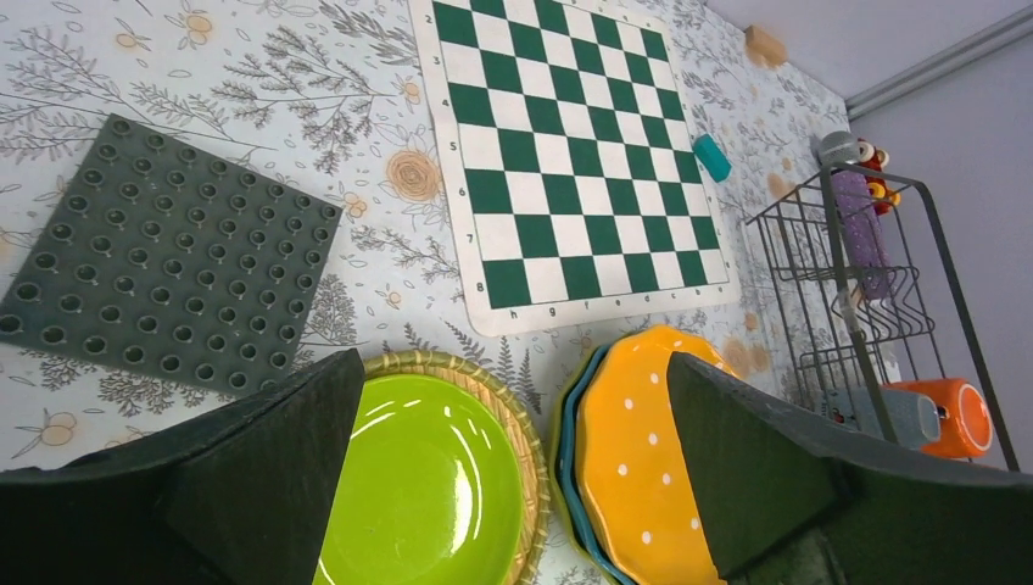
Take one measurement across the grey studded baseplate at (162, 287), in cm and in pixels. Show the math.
Physical span: about 12.4 cm
Edges: (131, 371), (213, 156)
Span in pixels = sqrt((213 - 131)^2 + (371 - 156)^2) = 230 px
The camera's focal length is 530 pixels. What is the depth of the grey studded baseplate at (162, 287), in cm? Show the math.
Distance = focal length * physical span / span in pixels = 530 * 12.4 / 230 = 28.6 cm
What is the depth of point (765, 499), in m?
0.090
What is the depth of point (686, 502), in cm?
38.2
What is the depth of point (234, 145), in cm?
31.4
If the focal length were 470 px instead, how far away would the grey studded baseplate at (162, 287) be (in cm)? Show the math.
Distance = focal length * physical span / span in pixels = 470 * 12.4 / 230 = 25.3 cm
